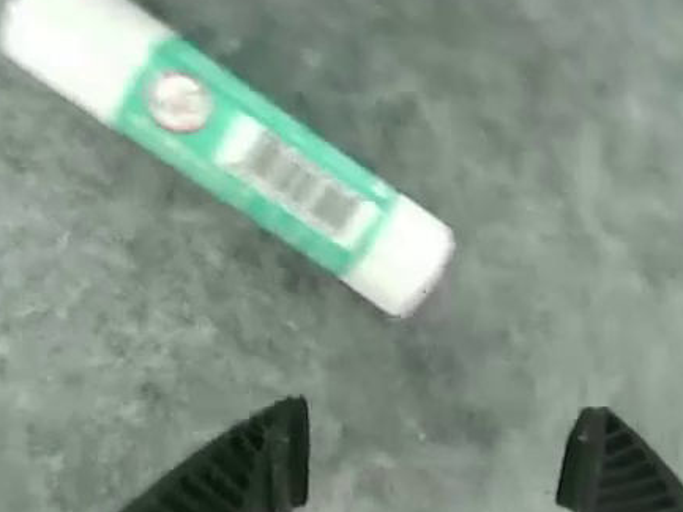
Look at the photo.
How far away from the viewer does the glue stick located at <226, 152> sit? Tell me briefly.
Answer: The z-distance from the camera to the glue stick located at <226, 152> is 12.0 centimetres.
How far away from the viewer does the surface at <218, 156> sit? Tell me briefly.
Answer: The z-distance from the camera to the surface at <218, 156> is 12.0 centimetres.
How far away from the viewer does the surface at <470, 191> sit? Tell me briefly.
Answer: The z-distance from the camera to the surface at <470, 191> is 14.1 centimetres.
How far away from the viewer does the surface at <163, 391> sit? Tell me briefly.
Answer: The z-distance from the camera to the surface at <163, 391> is 15.3 centimetres.
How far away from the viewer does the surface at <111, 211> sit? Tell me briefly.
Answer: The z-distance from the camera to the surface at <111, 211> is 14.2 centimetres.
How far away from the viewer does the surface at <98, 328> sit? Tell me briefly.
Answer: The z-distance from the camera to the surface at <98, 328> is 14.9 centimetres.
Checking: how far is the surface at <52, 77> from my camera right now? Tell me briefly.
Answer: The surface at <52, 77> is at a depth of 12.1 centimetres.
